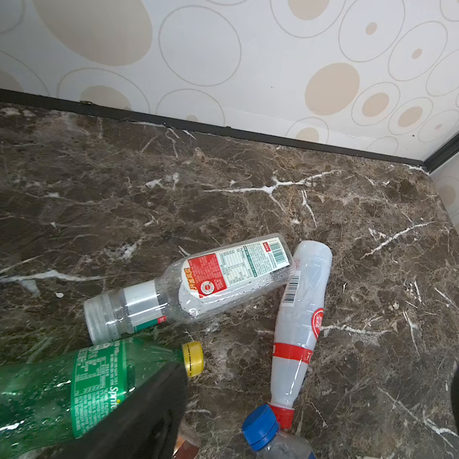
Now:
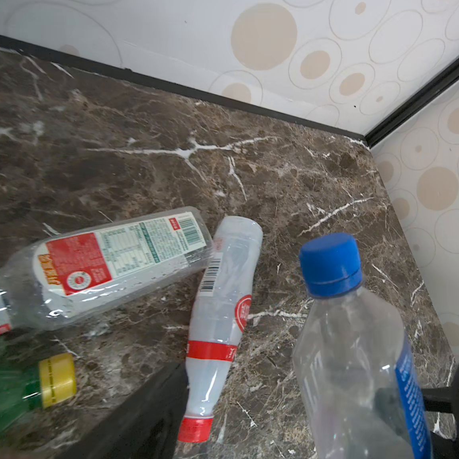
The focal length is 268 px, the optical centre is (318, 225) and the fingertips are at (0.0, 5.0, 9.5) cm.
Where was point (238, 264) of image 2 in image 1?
[312, 281]
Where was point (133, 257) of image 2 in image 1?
[239, 272]
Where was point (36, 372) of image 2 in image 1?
[181, 351]
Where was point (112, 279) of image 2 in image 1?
[227, 288]
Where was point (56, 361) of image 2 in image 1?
[192, 345]
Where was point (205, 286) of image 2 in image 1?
[287, 298]
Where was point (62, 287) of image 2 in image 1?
[198, 291]
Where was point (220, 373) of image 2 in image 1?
[300, 372]
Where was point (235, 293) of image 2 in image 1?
[311, 305]
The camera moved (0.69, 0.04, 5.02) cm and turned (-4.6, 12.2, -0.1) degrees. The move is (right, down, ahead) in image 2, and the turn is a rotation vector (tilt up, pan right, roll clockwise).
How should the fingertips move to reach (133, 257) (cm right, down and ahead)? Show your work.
In image 1: (239, 272)
Lens distortion: small
With the camera's turn undone = (239, 272) rotated by (4.6, -12.2, 0.1) degrees = (173, 253)
Parallax in x = 173 - 133 = 40 px
Pixels from centre = 173 - 318 = -145 px
Depth = (focal length · move right - pixels from centre · move ahead) / parallax = (268 · 0.69 - (-145) · 5.02) / 40 = (184.92 - (-727.9)) / 40 = 912.82 / 40 = 22.8 cm
Right of the camera ≈ -15.8 cm
Down from the camera ≈ 2.5 cm
From the fingertips = (right, down, depth) - fingertips = (-15.8, 2.5, 22.8) - (0.0, 5.0, 9.5) = (-15.8, -2.5, 13.3) cm
Between the fingers? no
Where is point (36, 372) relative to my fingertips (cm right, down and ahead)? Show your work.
In image 1: (181, 351)
Lens distortion: small
With the camera's turn undone = (181, 351) rotated by (4.6, -12.2, 0.1) degrees = (106, 341)
Parallax in x = 106 - 36 = 70 px
Pixels from centre = 106 - 318 = -212 px
Depth = (focal length · move right - pixels from centre · move ahead) / parallax = (268 · 0.69 - (-212) · 5.02) / 70 = (184.92 - (-1064.24)) / 70 = 1249.16 / 70 = 17.8 cm
Right of the camera ≈ -18.8 cm
Down from the camera ≈ 9.2 cm
From the fingertips = (right, down, depth) - fingertips = (-18.8, 9.2, 17.8) - (0.0, 5.0, 9.5) = (-18.8, 4.2, 8.3) cm
Between the fingers? no
